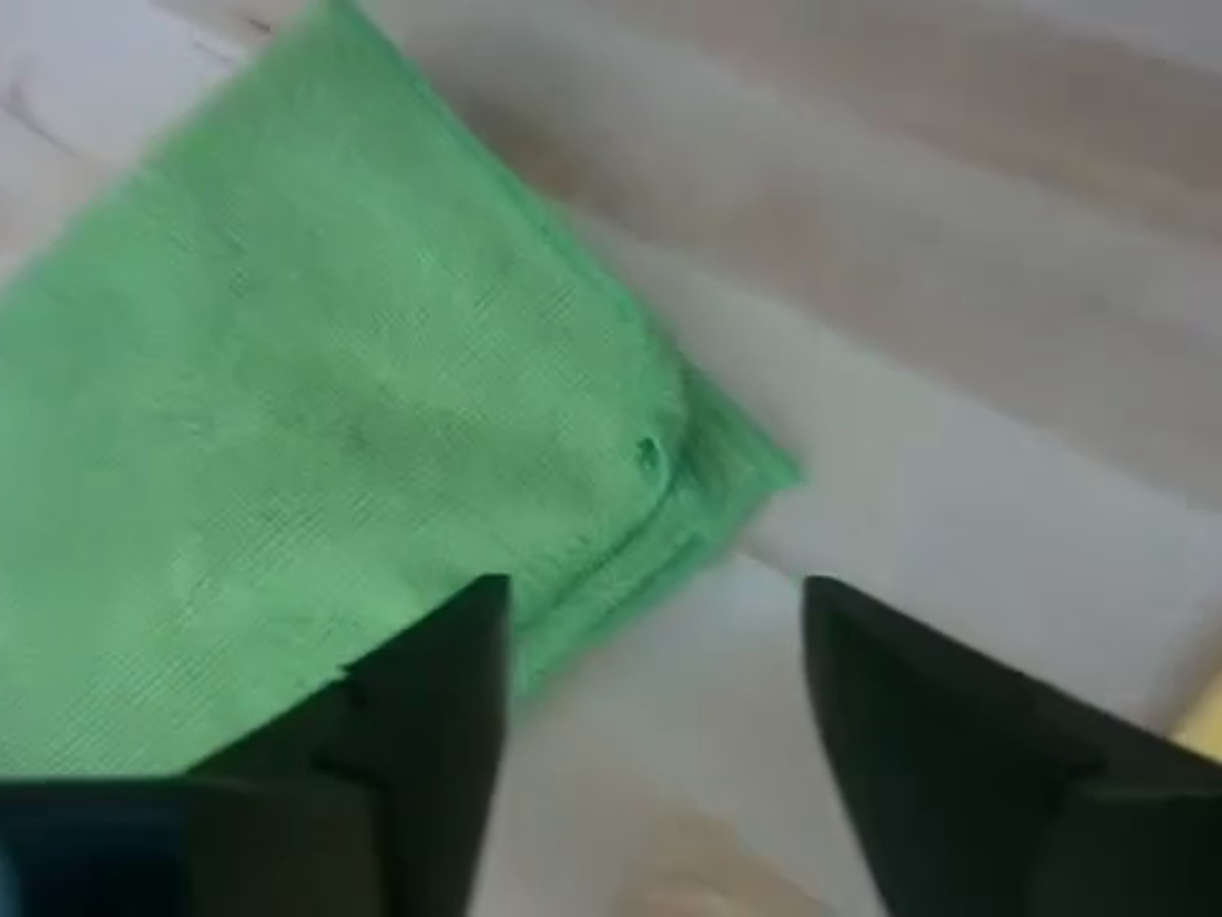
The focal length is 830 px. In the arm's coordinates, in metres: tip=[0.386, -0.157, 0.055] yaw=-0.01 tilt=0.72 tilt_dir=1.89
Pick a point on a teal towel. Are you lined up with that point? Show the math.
Teal towel: at (311, 398)
Spot straight below the gripper: (708, 647)
Gap right in the image ≈ -0.085 m
Gap up in the image ≈ 0.057 m
Image right, in the arm's axes = (cos(yaw), sin(yaw)) = (cos(-0.01), sin(-0.01)) = (1.000, -0.010)
Image up, in the arm's axes = (-sin(yaw), cos(yaw)) = (0.010, 1.000)
Move = gap right * image right + gap up * image up = -0.085 * (1.000, -0.010) + 0.057 * (0.010, 1.000) = (-0.084, 0.058) m
Goal = tip + move = (0.386, -0.157) + (-0.084, 0.058) = (0.302, -0.099) m
Length of the move = sqrt((-0.084)^2 + 0.058^2) = 0.102 m
Lined up (within 0.02 m)? 0.102 >= 0.02, so no
